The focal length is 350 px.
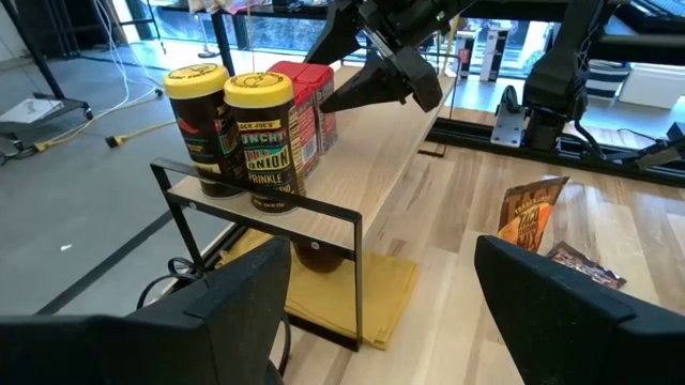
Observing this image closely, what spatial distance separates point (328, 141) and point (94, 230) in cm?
175.3

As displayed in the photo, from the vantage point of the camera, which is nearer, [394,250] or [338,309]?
[338,309]

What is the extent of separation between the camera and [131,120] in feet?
8.38

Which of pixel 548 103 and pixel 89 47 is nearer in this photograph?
pixel 548 103

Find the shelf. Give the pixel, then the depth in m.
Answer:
(380, 160), 0.363 m

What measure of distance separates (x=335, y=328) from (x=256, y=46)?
370.2 centimetres

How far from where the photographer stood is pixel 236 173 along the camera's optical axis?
0.990ft

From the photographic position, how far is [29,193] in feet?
6.17

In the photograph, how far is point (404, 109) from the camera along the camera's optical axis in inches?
18.18

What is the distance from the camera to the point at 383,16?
0.32 metres

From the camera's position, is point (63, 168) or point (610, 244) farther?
point (63, 168)

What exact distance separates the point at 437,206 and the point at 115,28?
4403 millimetres

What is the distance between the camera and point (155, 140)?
7.595 feet

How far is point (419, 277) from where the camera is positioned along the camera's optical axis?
1.392 ft

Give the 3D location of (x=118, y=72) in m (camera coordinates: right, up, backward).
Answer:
(-2.261, 1.236, -3.401)

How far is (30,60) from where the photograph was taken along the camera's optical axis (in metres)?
3.42

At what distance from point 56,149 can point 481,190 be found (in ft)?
8.98

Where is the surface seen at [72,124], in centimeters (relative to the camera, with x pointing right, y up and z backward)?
(-198.8, 52.3, -248.6)
